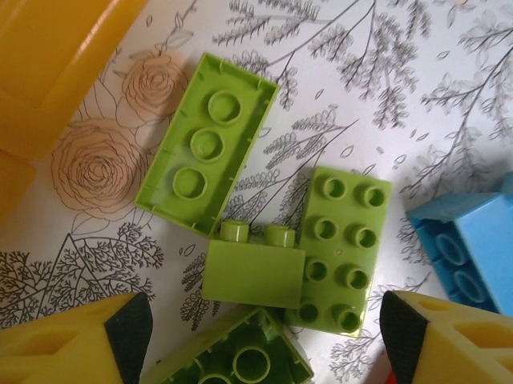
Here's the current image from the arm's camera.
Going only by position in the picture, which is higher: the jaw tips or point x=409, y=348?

the jaw tips

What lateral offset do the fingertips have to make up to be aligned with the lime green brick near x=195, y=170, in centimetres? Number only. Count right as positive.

-2.6

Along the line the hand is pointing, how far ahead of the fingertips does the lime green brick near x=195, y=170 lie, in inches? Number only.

1.6

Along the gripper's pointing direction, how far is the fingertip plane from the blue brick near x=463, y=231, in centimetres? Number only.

1.7

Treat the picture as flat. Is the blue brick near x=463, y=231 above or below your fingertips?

above

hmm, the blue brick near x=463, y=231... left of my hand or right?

right

